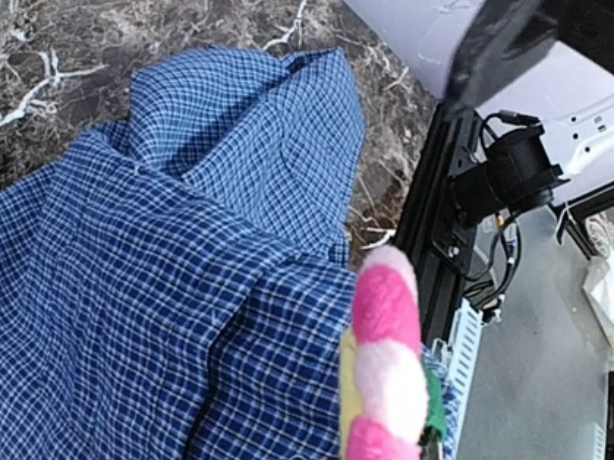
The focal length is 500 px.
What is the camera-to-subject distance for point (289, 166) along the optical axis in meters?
0.397

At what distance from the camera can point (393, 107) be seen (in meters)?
0.602

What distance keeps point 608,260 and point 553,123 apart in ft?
1.427

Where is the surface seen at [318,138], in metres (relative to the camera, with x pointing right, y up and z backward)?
(0.010, 0.078, -0.427)

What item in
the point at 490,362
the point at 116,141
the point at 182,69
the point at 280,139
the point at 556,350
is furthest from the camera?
the point at 556,350

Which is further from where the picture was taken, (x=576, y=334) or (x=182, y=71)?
(x=576, y=334)

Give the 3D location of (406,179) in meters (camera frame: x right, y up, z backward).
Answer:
(0.113, 0.058, -0.564)

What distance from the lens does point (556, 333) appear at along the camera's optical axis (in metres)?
0.670

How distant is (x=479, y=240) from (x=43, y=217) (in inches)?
19.70

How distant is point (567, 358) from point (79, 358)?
2.253 feet

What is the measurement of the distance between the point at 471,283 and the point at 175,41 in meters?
0.416

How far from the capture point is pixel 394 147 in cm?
57.2

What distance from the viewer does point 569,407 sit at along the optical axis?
2.052 feet

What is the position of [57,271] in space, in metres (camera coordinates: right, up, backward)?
(-0.131, -0.022, -0.243)

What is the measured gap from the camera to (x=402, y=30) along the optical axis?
0.681m

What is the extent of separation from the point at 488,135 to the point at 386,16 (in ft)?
0.793

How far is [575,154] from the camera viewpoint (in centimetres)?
45.8

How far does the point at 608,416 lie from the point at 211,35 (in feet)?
2.713

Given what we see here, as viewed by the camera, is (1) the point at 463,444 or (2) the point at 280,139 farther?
(1) the point at 463,444

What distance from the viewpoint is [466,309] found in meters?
0.547

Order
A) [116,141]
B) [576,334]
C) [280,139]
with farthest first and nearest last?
[576,334] > [280,139] > [116,141]

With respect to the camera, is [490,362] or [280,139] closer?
[280,139]

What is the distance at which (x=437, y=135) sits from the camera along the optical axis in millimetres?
671
